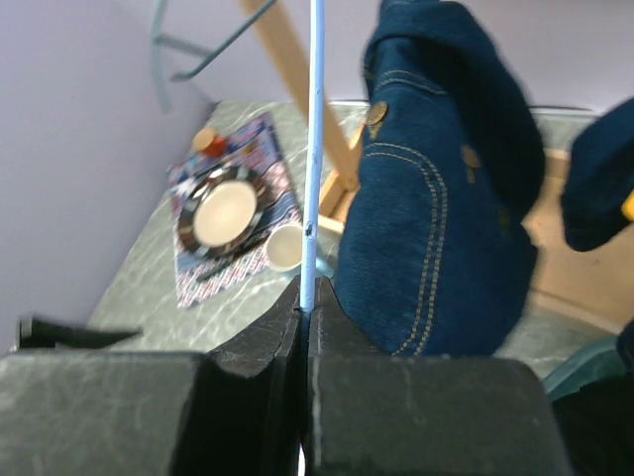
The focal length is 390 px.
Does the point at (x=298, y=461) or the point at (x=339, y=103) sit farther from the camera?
point at (x=339, y=103)
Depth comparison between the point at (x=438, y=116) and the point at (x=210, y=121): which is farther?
point at (x=210, y=121)
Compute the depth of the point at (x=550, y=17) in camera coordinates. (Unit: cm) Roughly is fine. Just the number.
54
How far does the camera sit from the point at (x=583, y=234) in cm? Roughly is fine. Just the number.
31
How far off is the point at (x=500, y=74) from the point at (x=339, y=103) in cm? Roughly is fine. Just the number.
66
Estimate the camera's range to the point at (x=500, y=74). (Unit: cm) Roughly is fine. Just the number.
24
